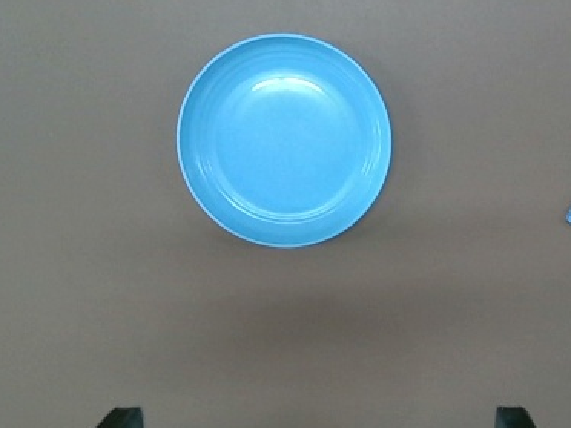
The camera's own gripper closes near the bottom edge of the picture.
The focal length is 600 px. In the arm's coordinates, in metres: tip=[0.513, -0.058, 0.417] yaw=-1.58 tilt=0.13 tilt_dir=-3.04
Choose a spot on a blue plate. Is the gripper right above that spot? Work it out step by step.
Blue plate: pixel (284, 131)
Where the gripper would land: (342, 168)
Offset right in the image ≈ -0.053 m
Offset up in the image ≈ 0.037 m
Image right, in the arm's axes = (cos(yaw), sin(yaw)) = (cos(-1.58), sin(-1.58)) = (-0.009, -1.000)
Image up, in the arm's axes = (-sin(yaw), cos(yaw)) = (1.000, -0.009)
Move = offset right × image right + offset up × image up = -0.053 × (-0.009, -1.000) + 0.037 × (1.000, -0.009) = (0.037, 0.053) m
Goal = tip + move = (0.513, -0.058) + (0.037, 0.053) = (0.550, -0.005) m
Length of the move = √(0.037² + 0.053²) = 0.065 m
Lined up (within 0.02 m)? 0.065 ≥ 0.02, so no
